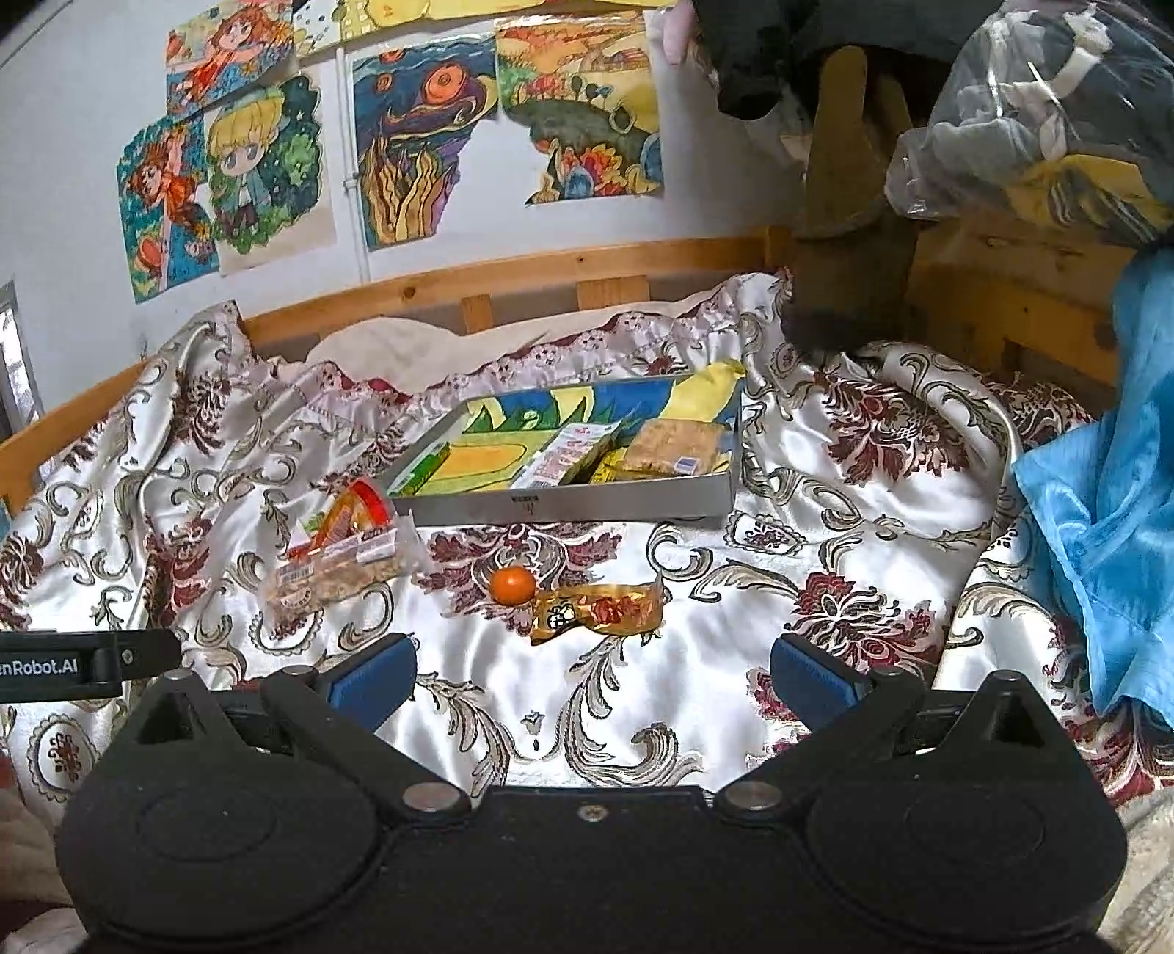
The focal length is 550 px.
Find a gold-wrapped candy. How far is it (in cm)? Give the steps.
Pixel: (605, 607)
Edges: (535, 619), (664, 602)
Size in pixels = sqrt((664 - 535)^2 + (619 - 602)^2) = 130 px
Real size: about 8.8 cm
Distance from the camera = focal length * real size / size in pixels = 550 * 8.8 / 130 = 37.2 cm
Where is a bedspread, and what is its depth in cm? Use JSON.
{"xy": [878, 534], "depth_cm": 35.3}
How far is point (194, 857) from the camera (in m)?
0.036
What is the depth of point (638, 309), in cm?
80.6
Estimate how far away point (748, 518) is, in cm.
43.9
